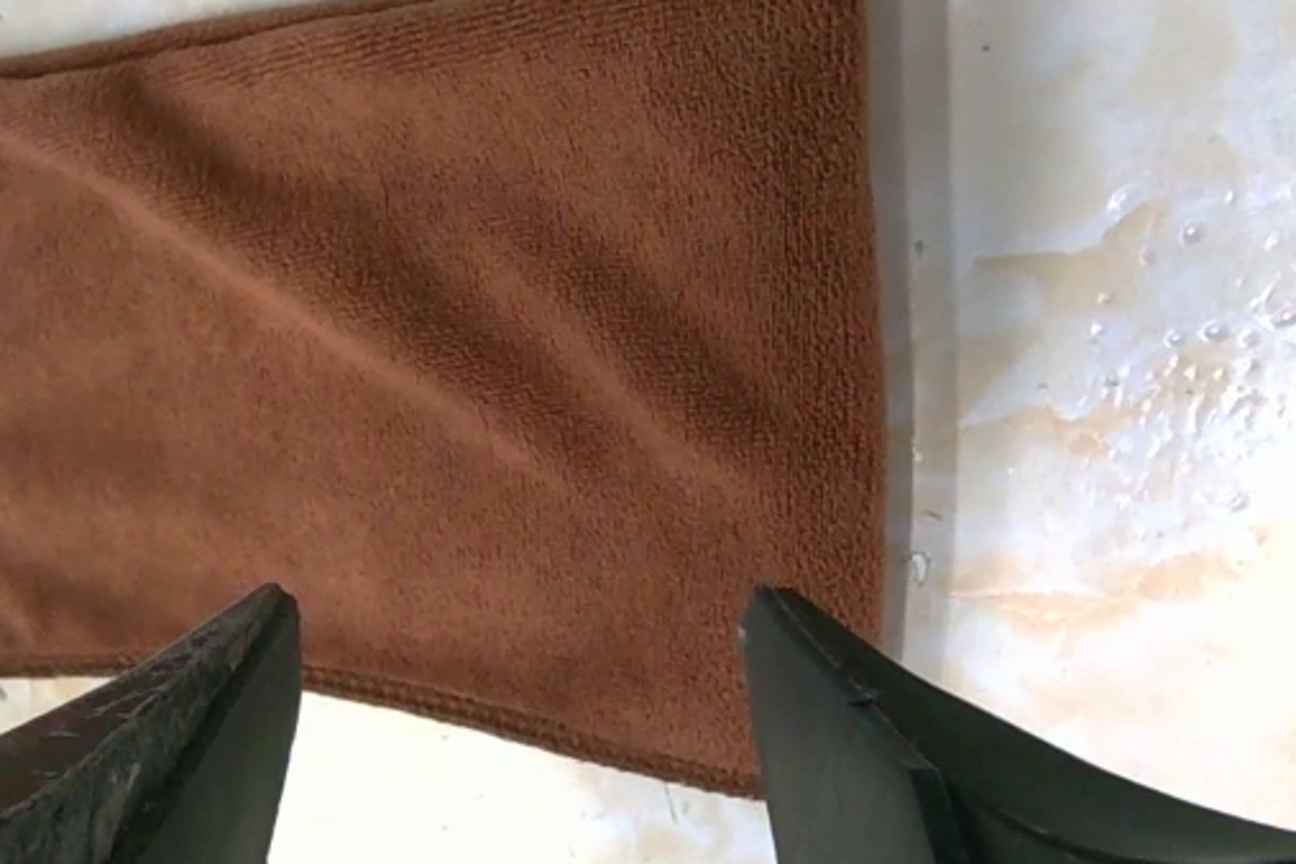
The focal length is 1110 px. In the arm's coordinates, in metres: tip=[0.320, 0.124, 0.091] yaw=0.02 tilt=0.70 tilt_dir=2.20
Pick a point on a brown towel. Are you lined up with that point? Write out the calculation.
Brown towel: at (343, 295)
Going straight down, the gripper lands at: (688, 465)
Error right in the image ≈ -0.073 m
Error up in the image ≈ 0.026 m
Image right, in the arm's axes = (cos(yaw), sin(yaw)) = (cos(0.02), sin(0.02)) = (1.000, 0.020)
Image up, in the arm's axes = (-sin(yaw), cos(yaw)) = (-0.020, 1.000)
Move = error right × image right + error up × image up = -0.073 × (1.000, 0.020) + 0.026 × (-0.020, 1.000) = (-0.074, 0.025) m
Goal = tip + move = (0.320, 0.124) + (-0.074, 0.025) = (0.246, 0.149) m
Length of the move = √((-0.074)² + 0.025²) = 0.078 m
Lined up (within 0.02 m)? 0.078 ≥ 0.02, so no
